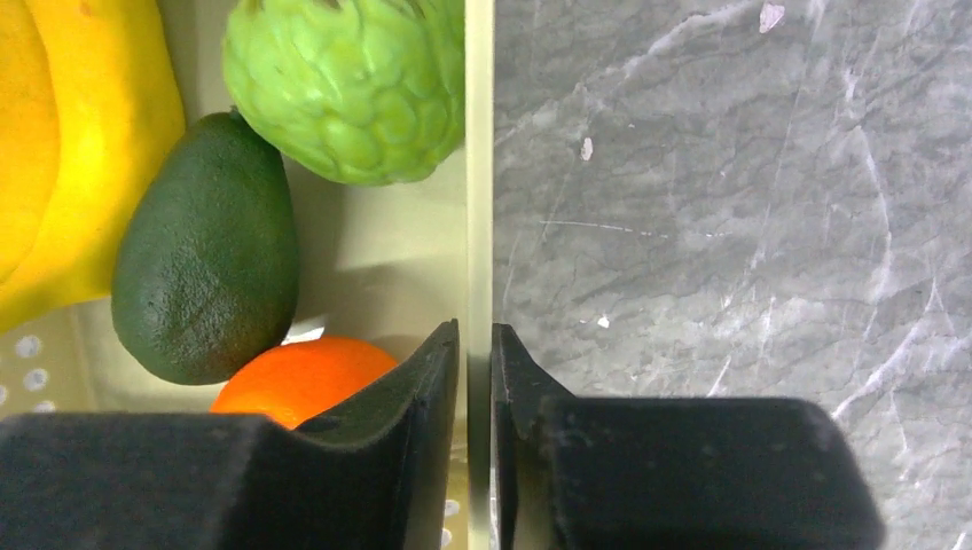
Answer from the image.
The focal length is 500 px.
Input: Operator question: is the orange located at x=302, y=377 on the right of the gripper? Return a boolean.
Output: False
